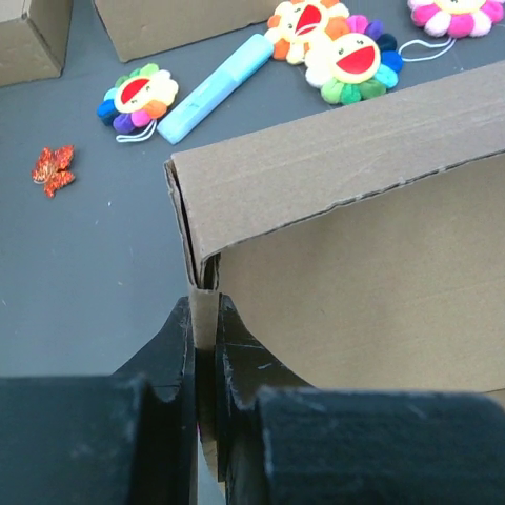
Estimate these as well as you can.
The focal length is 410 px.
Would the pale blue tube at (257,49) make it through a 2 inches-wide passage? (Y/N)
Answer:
Y
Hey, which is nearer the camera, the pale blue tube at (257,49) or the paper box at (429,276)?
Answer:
The paper box
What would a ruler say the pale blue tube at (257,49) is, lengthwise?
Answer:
About 0.118 metres
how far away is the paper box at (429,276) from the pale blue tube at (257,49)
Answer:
About 0.242 metres
